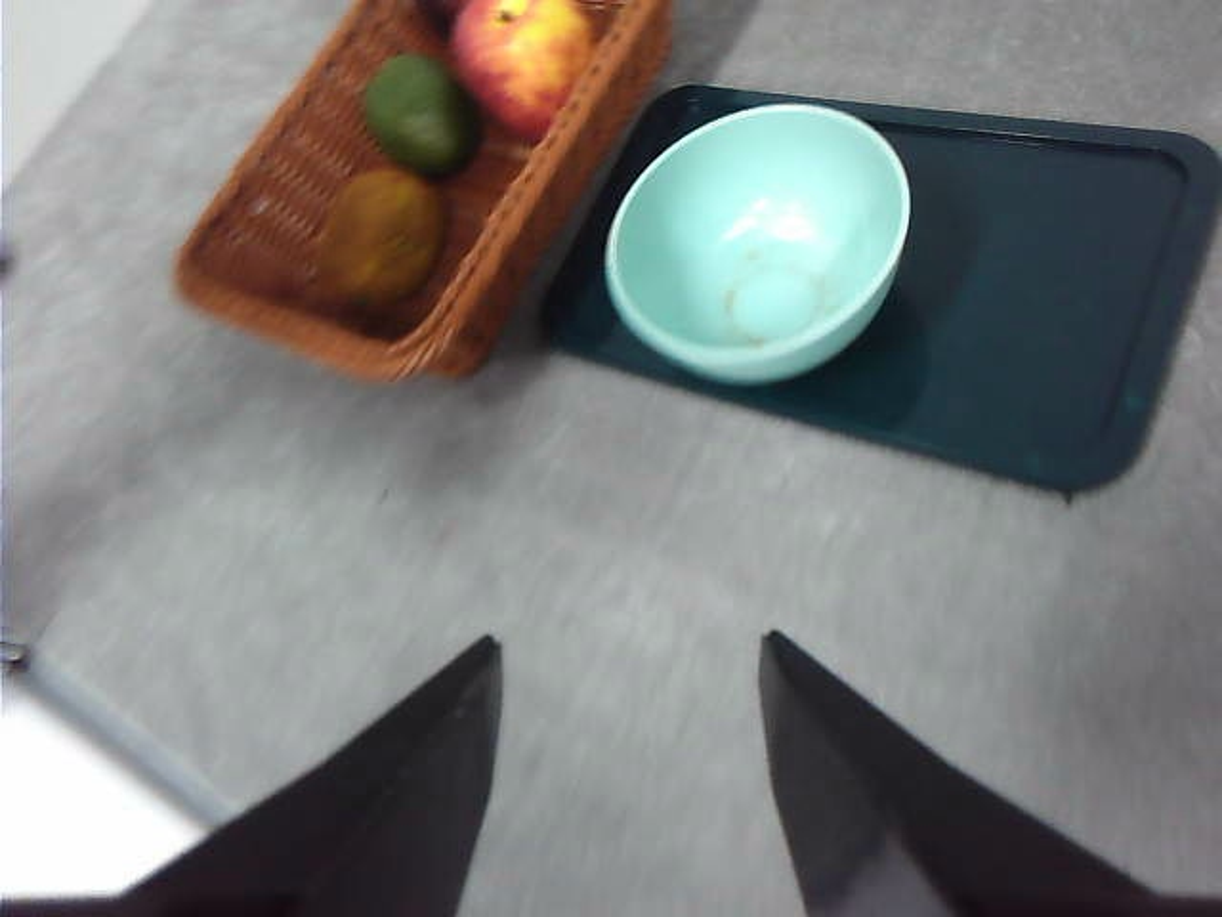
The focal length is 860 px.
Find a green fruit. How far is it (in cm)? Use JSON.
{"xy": [422, 113], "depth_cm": 45.3}
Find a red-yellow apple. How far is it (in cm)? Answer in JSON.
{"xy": [518, 50], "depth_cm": 41.8}
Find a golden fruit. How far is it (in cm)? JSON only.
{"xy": [379, 234], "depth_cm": 44.1}
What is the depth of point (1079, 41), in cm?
39.8
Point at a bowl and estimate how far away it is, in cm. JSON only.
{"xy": [758, 237], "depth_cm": 39.6}
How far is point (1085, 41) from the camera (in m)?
0.397
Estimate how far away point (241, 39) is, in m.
0.650
